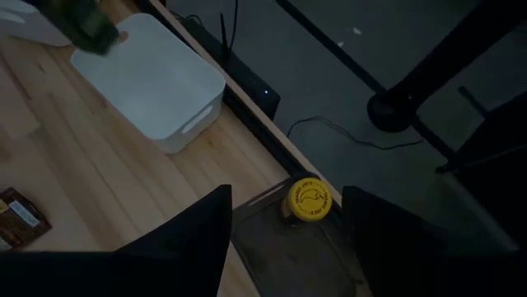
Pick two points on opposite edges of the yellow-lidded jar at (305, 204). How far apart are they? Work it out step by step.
Real span ≈ 4.9 cm
Edge pixels: (304, 178), (307, 221)
Apparent span = √((307 - 304)² + (221 - 178)²) = 43 px
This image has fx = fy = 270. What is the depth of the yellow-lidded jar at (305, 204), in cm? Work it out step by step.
Depth = focal length · real span / apparent span = 270 · 4.9 / 43 = 30.8 cm
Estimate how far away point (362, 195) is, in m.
0.09
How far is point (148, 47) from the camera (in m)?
0.45
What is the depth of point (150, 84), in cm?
45.8
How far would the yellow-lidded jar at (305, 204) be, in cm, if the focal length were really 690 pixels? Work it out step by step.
Depth = focal length · real span / apparent span = 690 · 4.9 / 43 = 78.6 cm
